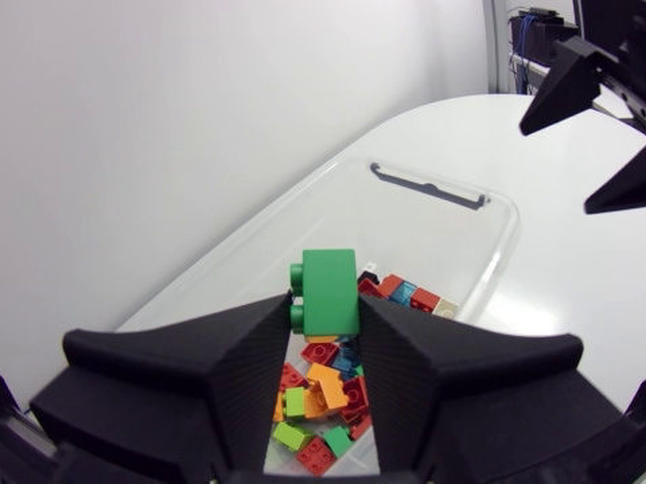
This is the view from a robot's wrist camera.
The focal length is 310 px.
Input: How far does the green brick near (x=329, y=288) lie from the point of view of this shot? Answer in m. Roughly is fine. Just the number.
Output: 0.10
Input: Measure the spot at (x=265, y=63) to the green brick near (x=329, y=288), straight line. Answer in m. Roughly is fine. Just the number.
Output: 0.51
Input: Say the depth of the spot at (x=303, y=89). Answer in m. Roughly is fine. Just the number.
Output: 0.56
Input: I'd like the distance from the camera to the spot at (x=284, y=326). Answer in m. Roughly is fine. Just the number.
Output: 0.10
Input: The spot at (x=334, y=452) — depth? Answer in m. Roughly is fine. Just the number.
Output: 0.23
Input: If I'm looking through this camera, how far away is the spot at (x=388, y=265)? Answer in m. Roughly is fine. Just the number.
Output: 0.36
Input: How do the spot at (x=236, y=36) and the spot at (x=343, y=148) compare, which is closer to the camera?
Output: spot at (x=236, y=36)
